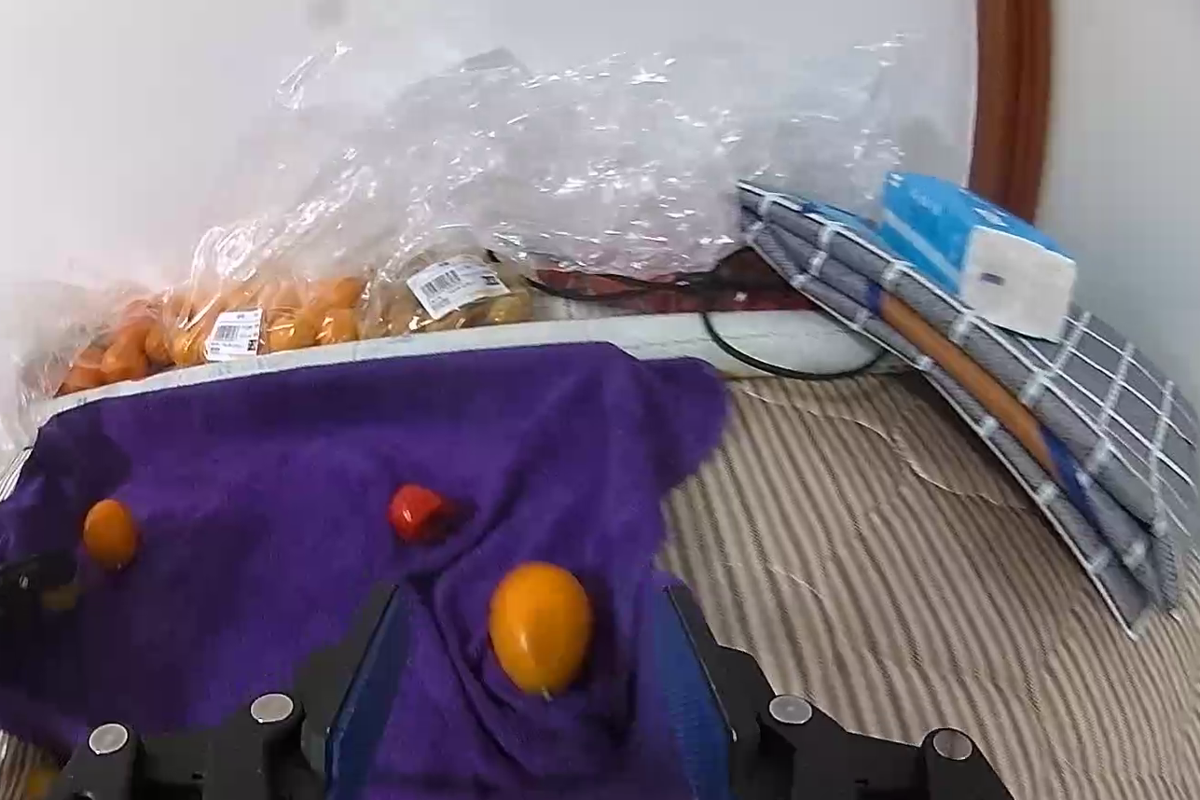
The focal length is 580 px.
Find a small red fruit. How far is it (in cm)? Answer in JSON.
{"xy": [418, 513], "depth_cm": 21.7}
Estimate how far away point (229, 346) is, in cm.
35.1
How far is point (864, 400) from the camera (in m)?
0.273
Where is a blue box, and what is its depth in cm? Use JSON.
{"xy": [976, 255], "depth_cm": 22.8}
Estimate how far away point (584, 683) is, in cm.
16.8
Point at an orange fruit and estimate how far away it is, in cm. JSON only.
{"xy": [539, 627], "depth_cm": 16.5}
